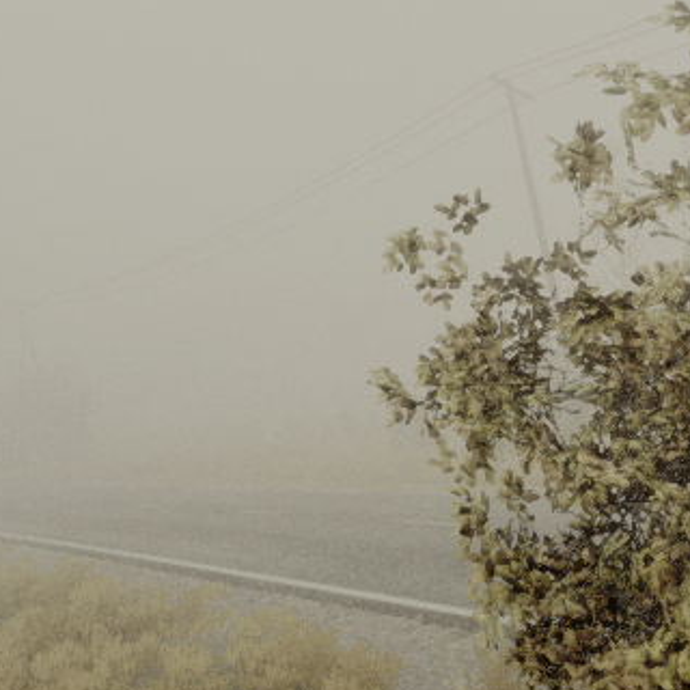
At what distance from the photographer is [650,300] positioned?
3.59m

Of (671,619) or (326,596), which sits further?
(326,596)

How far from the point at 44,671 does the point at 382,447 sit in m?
23.8

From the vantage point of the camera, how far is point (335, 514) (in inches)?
638

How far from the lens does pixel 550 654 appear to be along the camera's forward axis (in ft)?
10.4

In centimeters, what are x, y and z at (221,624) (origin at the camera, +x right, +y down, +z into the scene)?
(-181, 372, 1010)

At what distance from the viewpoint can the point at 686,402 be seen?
3.03m

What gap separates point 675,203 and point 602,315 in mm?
799

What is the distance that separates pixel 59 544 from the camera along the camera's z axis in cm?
1680

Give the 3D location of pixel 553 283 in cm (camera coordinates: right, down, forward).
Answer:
(619, -210, 2280)

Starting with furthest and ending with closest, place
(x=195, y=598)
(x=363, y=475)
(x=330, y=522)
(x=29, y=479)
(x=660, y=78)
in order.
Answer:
(x=29, y=479) > (x=363, y=475) > (x=330, y=522) > (x=195, y=598) > (x=660, y=78)

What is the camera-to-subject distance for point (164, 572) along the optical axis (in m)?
13.5

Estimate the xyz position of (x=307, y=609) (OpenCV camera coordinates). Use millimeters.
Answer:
(-666, 3605, 10591)

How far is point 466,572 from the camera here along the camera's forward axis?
10916mm

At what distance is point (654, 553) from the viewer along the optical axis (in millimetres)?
3598

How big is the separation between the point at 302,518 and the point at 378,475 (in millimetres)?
6785

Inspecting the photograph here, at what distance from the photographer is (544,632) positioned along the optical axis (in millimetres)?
3536

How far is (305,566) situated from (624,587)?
9342 mm

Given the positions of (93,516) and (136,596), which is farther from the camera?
(93,516)

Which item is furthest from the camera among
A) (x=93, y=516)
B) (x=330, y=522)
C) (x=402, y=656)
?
(x=93, y=516)

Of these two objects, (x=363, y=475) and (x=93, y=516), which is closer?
(x=93, y=516)
